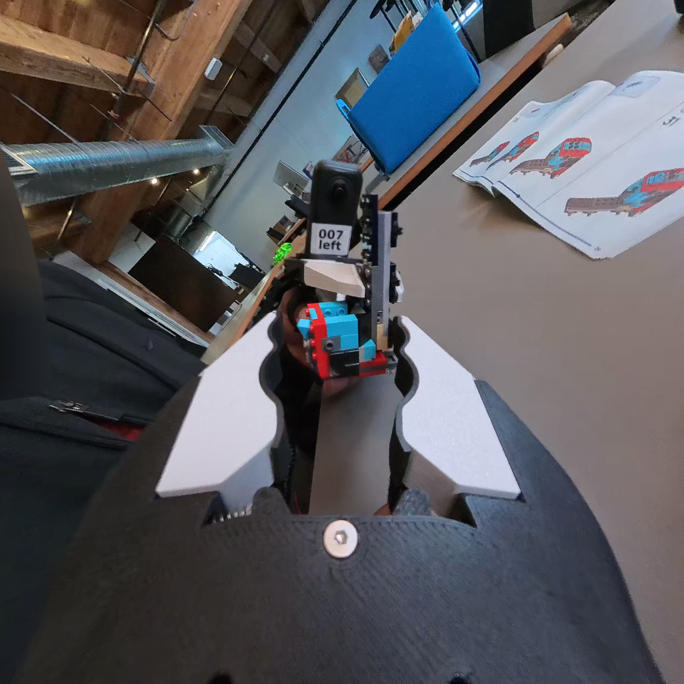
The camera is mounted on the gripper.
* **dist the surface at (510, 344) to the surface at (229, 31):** 526 cm
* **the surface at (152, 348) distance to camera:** 33 cm
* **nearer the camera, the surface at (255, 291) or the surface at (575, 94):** the surface at (575, 94)
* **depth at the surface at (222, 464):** 7 cm
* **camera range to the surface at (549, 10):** 282 cm
